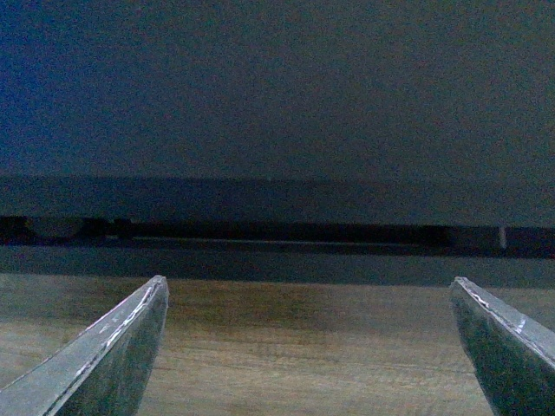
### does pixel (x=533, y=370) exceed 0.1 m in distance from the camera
no

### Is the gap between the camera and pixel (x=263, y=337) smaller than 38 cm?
yes

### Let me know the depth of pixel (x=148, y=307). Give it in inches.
roughly 3.4 in

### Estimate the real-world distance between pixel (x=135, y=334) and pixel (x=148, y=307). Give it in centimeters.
roughly 0.8 cm

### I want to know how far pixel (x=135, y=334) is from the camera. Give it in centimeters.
roughly 8.2 cm

